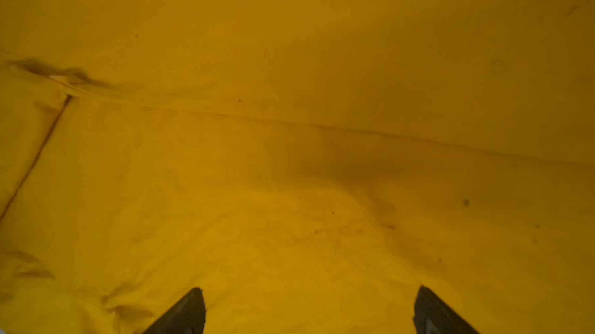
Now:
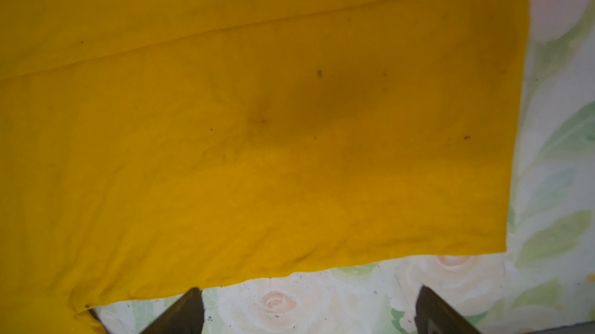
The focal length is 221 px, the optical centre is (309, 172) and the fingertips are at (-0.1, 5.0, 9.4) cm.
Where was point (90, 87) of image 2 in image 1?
[229, 138]
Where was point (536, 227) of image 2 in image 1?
out of view
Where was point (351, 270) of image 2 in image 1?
out of view
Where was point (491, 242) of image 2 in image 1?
out of view
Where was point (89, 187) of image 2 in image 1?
[186, 221]
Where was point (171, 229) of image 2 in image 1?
[251, 290]
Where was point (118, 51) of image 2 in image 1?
[269, 117]
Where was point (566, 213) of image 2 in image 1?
out of view
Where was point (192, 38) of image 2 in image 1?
[347, 131]
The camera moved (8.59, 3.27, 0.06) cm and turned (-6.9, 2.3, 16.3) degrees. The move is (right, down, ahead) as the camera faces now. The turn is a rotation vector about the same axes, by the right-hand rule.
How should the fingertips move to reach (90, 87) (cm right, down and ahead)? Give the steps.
In image 1: (229, 138)
Lens distortion: small
Corrected for the turn = (229, 138) rotated by (6.9, -2.3, -16.3) degrees = (207, 136)
Disparity in x = 207 − 90 = 117 px
Pixels from centre = 207 − 309 = -102 px
Depth = (focal length × move right − pixels from centre × move ahead) / disparity = (221 × 8.59 − (-102) × 0.06) / 117 = (1898.39 − (-6.12)) / 117 = 1904.51 / 117 = 16.3 cm
Right of the camera ≈ -16.1 cm
Down from the camera ≈ -5.9 cm
From the fingertips = (right, down, depth) − fingertips = (-16.1, -5.9, 16.3) − (-0.1, 5.0, 9.4) = (-16.0, -10.9, 6.9) cm
Would closing now pinch that exact spot? no
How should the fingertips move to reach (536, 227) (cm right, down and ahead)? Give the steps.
In image 1: out of view, so can't triangulate
Depth ≈ 15.7 cm
Right of the camera ≈ 16.2 cm
Down from the camera ≈ 3.6 cm
From the fingertips = (right, down, depth) − fingertips = (16.2, 3.6, 15.7) − (-0.1, 5.0, 9.4) = (16.3, -1.4, 6.3) cm
Would closing now pinch that exact spot? no
